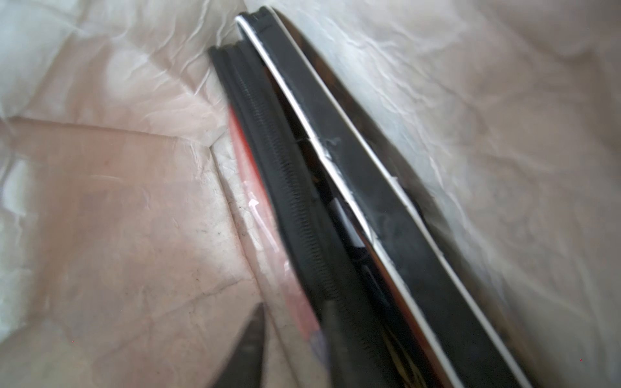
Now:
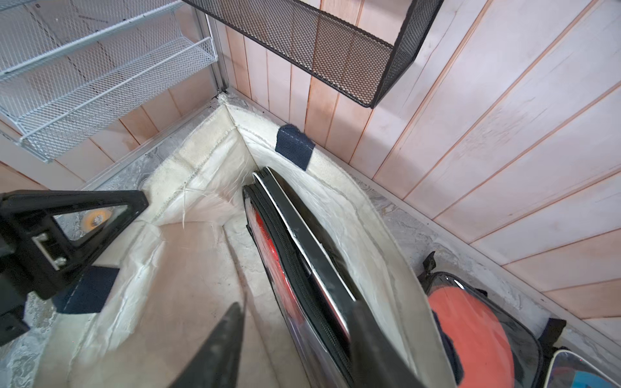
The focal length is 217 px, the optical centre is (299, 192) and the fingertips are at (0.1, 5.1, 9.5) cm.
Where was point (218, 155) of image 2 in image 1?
out of view
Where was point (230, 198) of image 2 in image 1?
[197, 83]
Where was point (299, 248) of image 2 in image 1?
[333, 181]
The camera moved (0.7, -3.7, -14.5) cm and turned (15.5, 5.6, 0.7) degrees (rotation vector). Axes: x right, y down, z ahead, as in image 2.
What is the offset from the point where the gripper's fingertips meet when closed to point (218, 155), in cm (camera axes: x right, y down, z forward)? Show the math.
Same point in image 1: out of view, so can't triangulate
Estimated depth ~ 22.2 cm
Right of the camera ~ -8.3 cm
Down from the camera ~ -3.5 cm
From the fingertips = (right, down, depth) - fingertips = (-8.3, -3.5, 22.2) - (0.1, 5.1, 9.5) = (-8.4, -8.6, 12.7) cm
Is that point where the fingertips would close? no
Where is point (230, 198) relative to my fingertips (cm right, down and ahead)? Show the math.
Same point in image 1: (197, 83)
Lens distortion: small
Without the rotation = (197, 83) rotated by (-15.5, -5.6, -0.7) degrees = (180, 147)
Parallax in y = 147 - 198 = -51 px
Pixels from centre = 147 - 192 = -45 px
Depth = (focal length * move down - pixels from centre * move ahead) / parallax = (217 * (-3.7) - (-45) * (-14.5)) / (-51) = (-802.9 - 652.5) / (-51) = -1455.4 / (-51) = 28.5 cm
Right of the camera = (x - centre x) * depth / focal length = (230 - 299) * 28.5 / 217 = -9.1 cm
Down from the camera = (y - centre y) * depth / focal length = (198 - 192) * 28.5 / 217 = 0.8 cm
From the fingertips = (right, down, depth) - fingertips = (-9.1, 0.8, 28.5) - (0.1, 5.1, 9.5) = (-9.2, -4.3, 19.0) cm
Is that point where the fingertips would close? no
